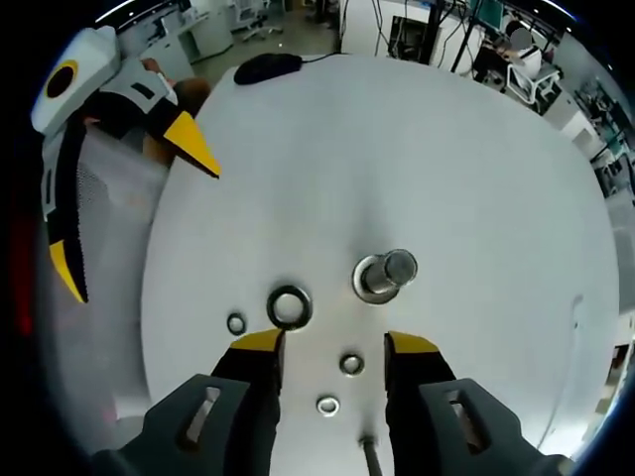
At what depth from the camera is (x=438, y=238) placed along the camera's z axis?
16.4 centimetres

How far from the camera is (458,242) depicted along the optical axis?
16.2 centimetres

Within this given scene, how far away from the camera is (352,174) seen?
0.184 meters

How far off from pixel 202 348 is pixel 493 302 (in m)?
0.266

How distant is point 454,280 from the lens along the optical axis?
0.153 m

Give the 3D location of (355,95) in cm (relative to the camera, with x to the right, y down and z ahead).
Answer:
(3.7, -18.7, 21.9)

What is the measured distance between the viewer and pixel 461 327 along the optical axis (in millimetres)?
141

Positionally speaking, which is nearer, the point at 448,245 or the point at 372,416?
the point at 372,416

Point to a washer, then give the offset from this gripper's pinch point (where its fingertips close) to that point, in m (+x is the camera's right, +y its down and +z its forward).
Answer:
(352,364), offset (0.016, 0.030, 0.013)

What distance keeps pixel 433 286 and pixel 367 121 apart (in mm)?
182

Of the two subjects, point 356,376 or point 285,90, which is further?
point 285,90

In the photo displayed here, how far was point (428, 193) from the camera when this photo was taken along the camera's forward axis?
177 millimetres

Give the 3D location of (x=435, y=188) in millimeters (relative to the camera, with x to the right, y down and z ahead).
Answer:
(104, -51, 178)

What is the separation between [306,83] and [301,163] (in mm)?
151

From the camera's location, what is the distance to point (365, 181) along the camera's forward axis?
0.181 metres

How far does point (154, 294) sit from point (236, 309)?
10.4cm

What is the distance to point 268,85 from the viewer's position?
0.235m

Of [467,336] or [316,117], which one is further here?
[316,117]
